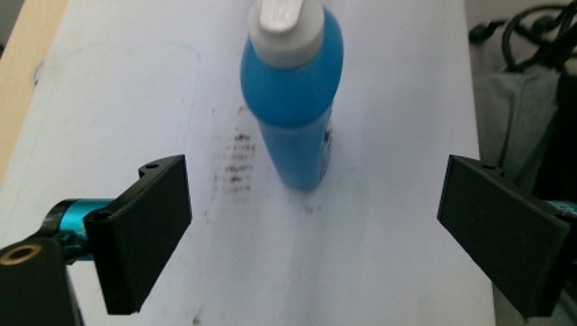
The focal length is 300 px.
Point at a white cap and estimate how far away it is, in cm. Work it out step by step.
Location: (285, 21)
Edge pixels: (249, 34), (321, 34)
Size in pixels = 321 - 249 = 72 px
Real size ≈ 2.9 cm
Depth = focal length * real size / size in pixels = 300 * 2.9 / 72 = 12.1 cm
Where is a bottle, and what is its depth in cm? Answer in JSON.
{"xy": [291, 64], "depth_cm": 12.7}
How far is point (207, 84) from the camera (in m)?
0.338
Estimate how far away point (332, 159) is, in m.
0.301
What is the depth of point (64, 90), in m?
0.352
